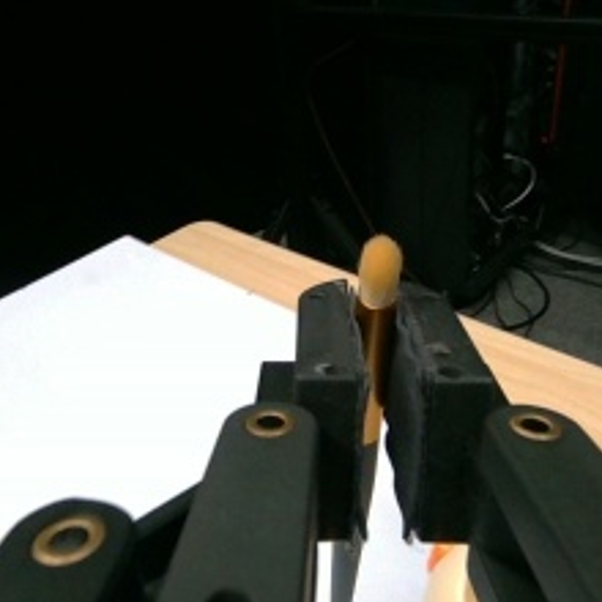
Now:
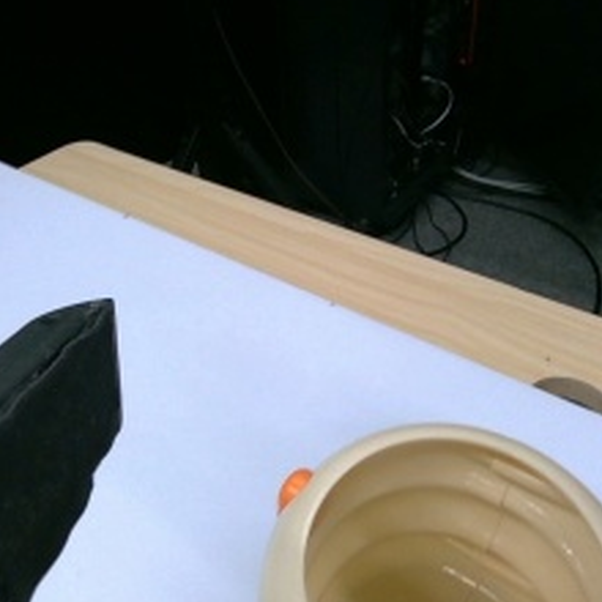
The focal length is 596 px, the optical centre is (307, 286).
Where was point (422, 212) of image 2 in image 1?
[503, 285]
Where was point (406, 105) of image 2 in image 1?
[489, 182]
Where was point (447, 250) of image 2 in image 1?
[529, 324]
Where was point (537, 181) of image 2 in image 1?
out of view
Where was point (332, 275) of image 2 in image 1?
hidden
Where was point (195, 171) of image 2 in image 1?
[284, 241]
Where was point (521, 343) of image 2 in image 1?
out of view
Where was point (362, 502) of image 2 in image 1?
hidden
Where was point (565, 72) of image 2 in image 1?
out of view
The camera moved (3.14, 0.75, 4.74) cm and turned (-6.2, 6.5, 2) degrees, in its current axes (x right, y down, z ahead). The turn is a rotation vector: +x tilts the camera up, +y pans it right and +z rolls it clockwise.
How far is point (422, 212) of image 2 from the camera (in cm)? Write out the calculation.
In image 1: (503, 285)
Lens distortion: small
Without the rotation = (503, 285) rotated by (6.2, -6.5, -2) degrees = (430, 216)
Disparity in x = 430 - 422 = 8 px, too small to triangulate
Depth ≈ 169.2 cm
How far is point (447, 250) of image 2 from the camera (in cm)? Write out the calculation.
In image 1: (529, 324)
Lens distortion: small
Without the rotation = (529, 324) rotated by (6.2, -6.5, -2) degrees = (455, 253)
Disparity in x = 455 - 447 = 8 px, too small to triangulate
Depth ≈ 155.9 cm
